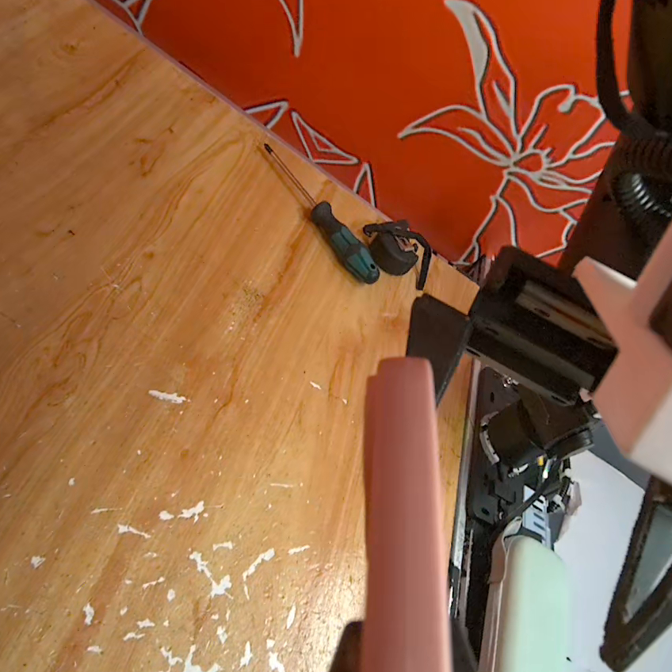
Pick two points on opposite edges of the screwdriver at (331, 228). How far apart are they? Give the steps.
Real size ≈ 20.1 cm
Opposite edges: (268, 157), (376, 280)
Apparent size = √((376 − 268)² + (280 − 157)²) = 164 px
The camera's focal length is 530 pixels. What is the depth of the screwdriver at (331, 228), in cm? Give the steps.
Distance = focal length × real size / apparent size = 530 × 20.1 / 164 = 65.0 cm
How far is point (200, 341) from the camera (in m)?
0.477
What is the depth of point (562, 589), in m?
0.513
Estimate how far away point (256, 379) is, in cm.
49.0
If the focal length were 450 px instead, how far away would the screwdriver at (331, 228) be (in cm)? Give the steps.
Distance = focal length × real size / apparent size = 450 × 20.1 / 164 = 55.2 cm
